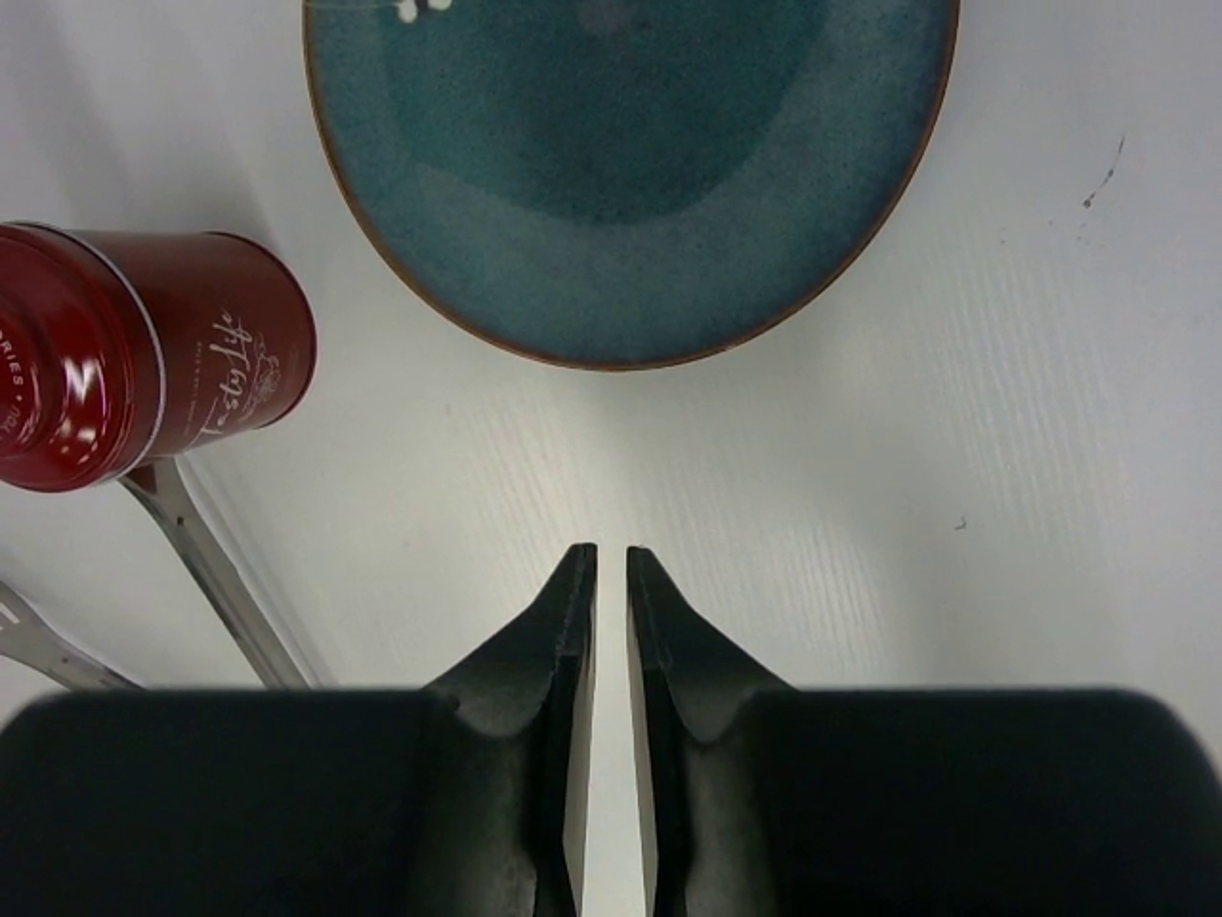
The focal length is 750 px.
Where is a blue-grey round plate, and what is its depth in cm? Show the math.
Pixel: (613, 182)
Endpoints: (340, 184), (905, 184)
Apparent size = 905 - 340 = 565 px
Physical size ≈ 19.5 cm
Depth = focal length * physical size / apparent size = 750 * 19.5 / 565 = 25.9 cm
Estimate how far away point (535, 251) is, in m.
0.28
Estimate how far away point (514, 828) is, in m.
0.06
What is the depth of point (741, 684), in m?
0.08
